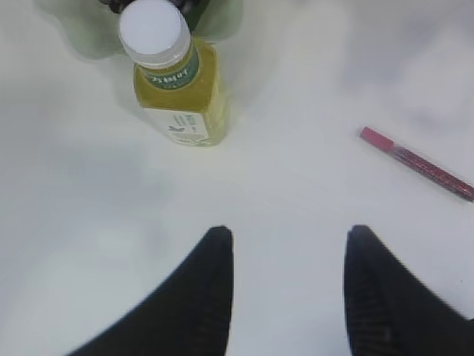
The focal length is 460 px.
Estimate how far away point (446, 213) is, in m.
0.465
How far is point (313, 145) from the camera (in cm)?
47.7
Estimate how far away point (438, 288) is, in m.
0.448
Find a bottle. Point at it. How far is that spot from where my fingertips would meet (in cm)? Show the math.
Where the fingertips would meet: pixel (290, 257), depth ~ 12.0 cm
Bottle: pixel (176, 77), depth ~ 31.5 cm
Forward = object depth - fingertip depth = 31.5 - 12.0 = 19.5 cm
Right of the fingertips ~ -7.3 cm
Down from the fingertips ~ -7.0 cm
Distance = sqrt(forward**2 + right**2 + down**2) = sqrt(19.5**2 + (-7.3)**2 + (-7.0)**2) = 22.0 cm
